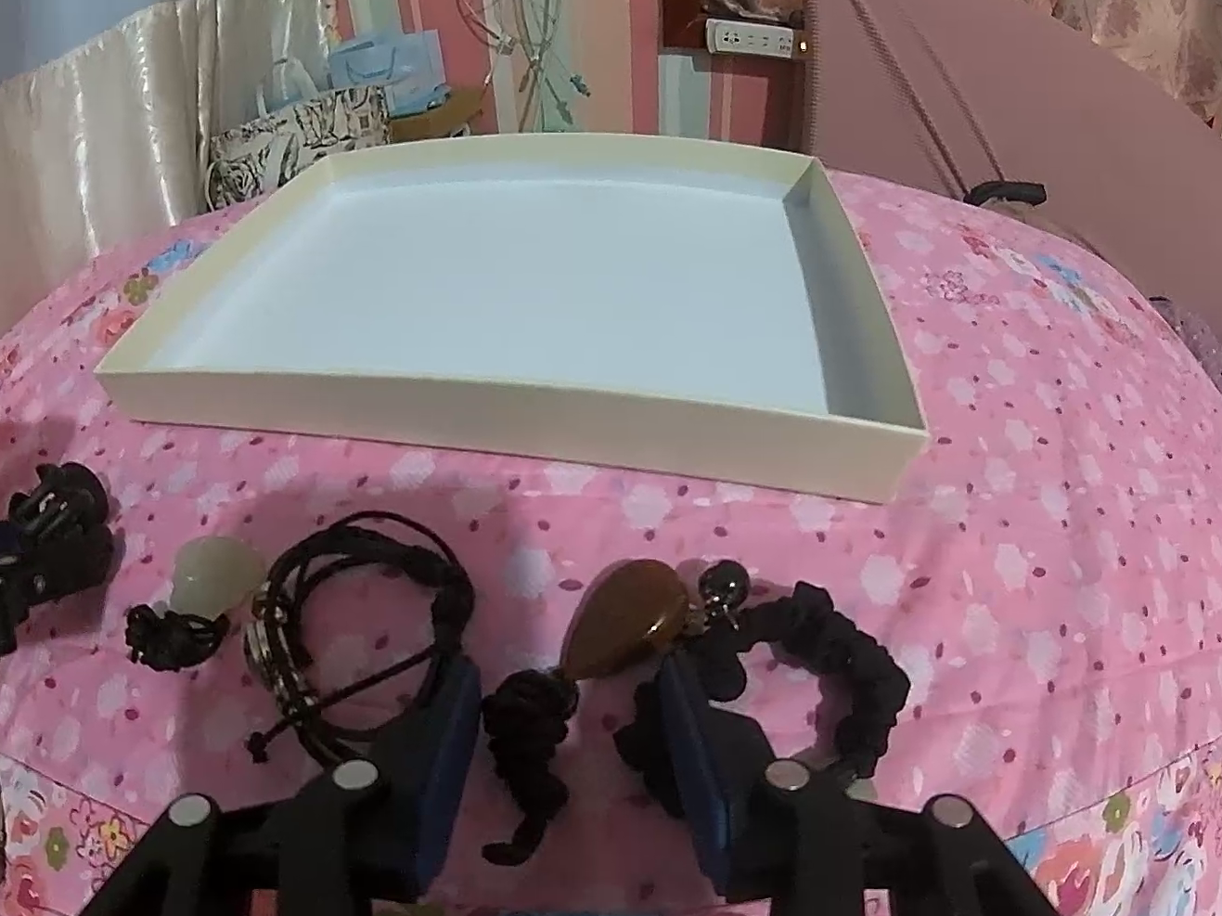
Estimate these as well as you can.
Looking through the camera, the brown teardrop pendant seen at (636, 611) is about 5 inches away.
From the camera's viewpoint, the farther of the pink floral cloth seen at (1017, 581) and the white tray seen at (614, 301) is the white tray.
